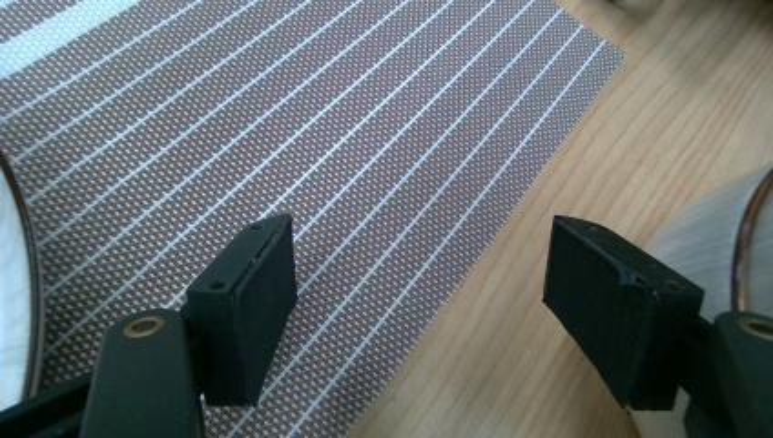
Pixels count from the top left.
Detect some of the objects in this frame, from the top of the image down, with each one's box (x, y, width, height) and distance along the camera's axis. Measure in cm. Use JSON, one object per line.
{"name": "striped woven placemat", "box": [0, 0, 622, 436], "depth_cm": 14.8}
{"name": "white plate", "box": [0, 153, 42, 258], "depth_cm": 8.5}
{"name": "white ceramic bowl", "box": [633, 166, 140, 272], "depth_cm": 8.9}

